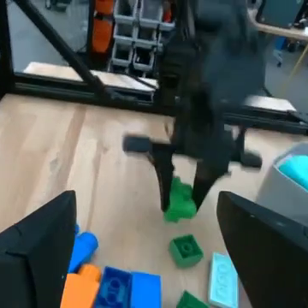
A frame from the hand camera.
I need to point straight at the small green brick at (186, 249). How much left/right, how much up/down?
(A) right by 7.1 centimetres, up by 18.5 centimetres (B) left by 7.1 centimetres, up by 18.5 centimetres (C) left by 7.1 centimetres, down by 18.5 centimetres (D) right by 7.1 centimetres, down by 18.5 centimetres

D

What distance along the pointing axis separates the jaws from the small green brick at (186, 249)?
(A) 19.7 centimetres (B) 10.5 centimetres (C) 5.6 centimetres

A

